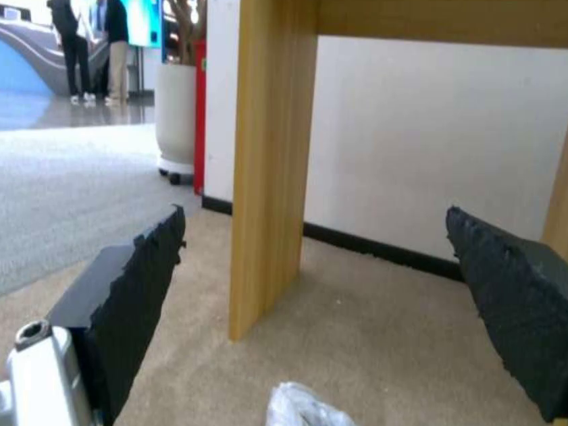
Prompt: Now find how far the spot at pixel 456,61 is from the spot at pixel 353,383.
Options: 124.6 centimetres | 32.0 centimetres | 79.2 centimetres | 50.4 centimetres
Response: 79.2 centimetres

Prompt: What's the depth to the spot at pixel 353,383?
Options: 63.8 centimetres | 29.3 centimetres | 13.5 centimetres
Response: 63.8 centimetres

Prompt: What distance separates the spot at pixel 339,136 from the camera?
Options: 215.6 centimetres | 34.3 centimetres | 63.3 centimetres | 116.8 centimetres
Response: 116.8 centimetres

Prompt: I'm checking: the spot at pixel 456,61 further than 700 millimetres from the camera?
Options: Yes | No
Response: Yes

